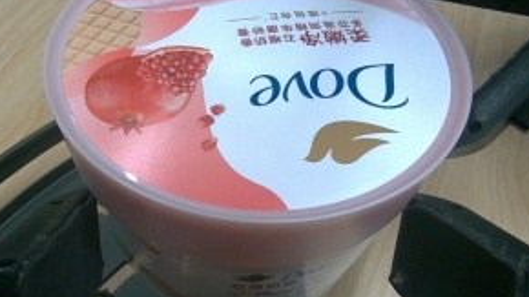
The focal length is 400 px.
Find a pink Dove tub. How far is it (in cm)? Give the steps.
Pixel: (261, 128)
Opposite edges: (70, 151), (449, 151)
Size in the image = 449 − 70 = 379 px
Physical size ≈ 6.8 cm
Distance from the camera = focal length × physical size ÷ size in the image = 400 × 6.8 ÷ 379 = 7.2 cm
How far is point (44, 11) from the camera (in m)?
0.312
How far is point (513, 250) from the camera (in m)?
0.060
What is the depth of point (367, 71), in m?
0.079
